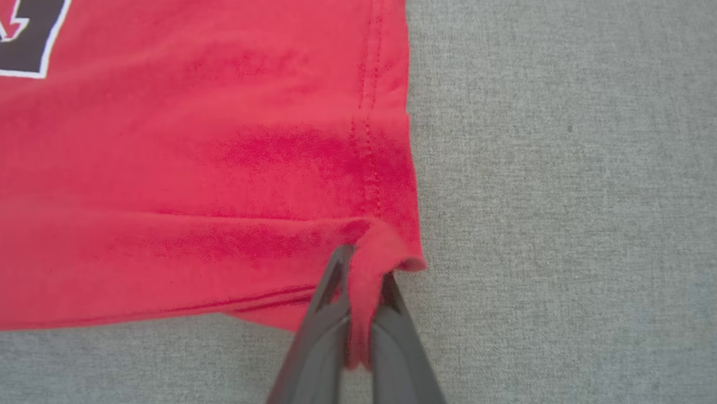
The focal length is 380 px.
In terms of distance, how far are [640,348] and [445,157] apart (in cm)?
10.3

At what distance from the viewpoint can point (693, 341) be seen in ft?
0.42

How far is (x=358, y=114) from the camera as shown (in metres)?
0.15

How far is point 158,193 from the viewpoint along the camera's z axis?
0.15 m

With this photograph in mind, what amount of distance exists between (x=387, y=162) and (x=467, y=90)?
47mm

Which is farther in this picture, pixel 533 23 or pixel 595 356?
pixel 533 23

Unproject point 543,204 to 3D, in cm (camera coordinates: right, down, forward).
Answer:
(7.2, 0.1, 14.5)

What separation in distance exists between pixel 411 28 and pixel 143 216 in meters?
0.14

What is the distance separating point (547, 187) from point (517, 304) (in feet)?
0.16

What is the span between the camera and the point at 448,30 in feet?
0.56

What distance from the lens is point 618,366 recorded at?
12.8 centimetres

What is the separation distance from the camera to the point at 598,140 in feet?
0.50

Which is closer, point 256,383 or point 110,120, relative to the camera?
point 256,383

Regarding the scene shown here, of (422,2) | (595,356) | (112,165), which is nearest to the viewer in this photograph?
(595,356)

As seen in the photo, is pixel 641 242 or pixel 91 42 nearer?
pixel 641 242

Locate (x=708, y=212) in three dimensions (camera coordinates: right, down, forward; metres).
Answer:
(0.141, 0.004, 0.143)

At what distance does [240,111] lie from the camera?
0.505 feet

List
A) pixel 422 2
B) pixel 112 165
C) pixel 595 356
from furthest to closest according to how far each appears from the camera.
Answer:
pixel 422 2, pixel 112 165, pixel 595 356

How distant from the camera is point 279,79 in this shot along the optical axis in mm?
161

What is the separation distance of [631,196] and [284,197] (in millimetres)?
138

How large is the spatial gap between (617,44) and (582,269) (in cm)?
10.4

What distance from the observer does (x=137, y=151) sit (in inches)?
6.05

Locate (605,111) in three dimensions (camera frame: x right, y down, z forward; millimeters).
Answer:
(103, -38, 157)
